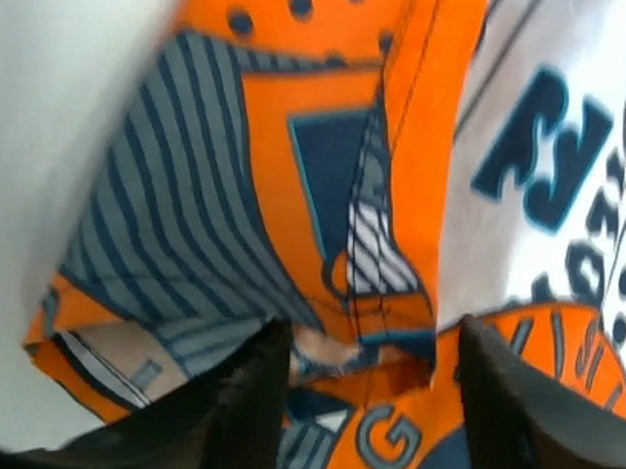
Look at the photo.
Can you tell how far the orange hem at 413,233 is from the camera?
15.0 cm.
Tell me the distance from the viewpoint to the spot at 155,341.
14.3 cm.
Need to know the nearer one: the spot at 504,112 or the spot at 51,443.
The spot at 51,443.
